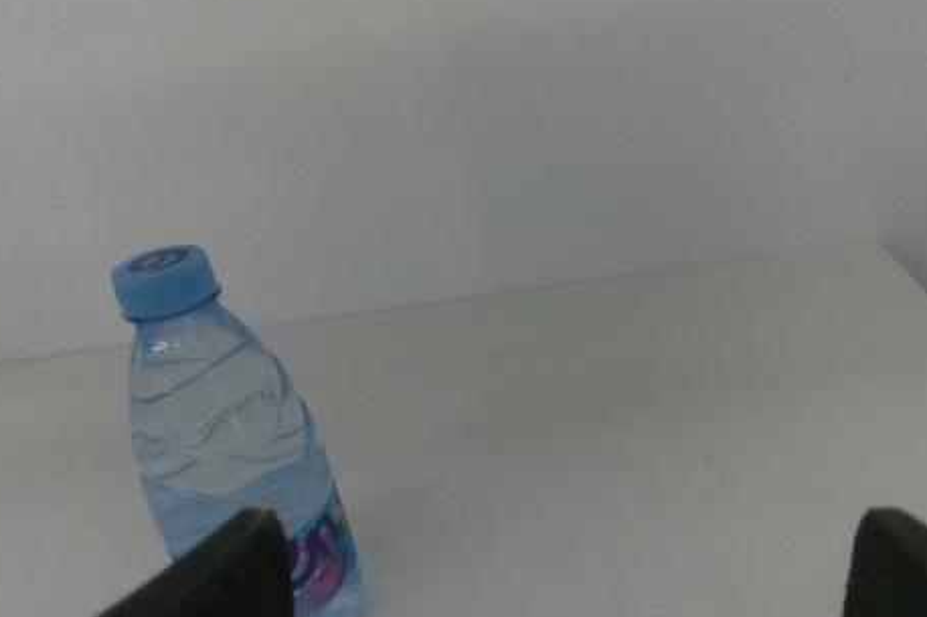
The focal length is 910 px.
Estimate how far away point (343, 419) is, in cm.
52.3
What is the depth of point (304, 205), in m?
0.61
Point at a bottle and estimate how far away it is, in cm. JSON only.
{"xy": [229, 454], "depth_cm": 31.6}
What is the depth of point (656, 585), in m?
0.36
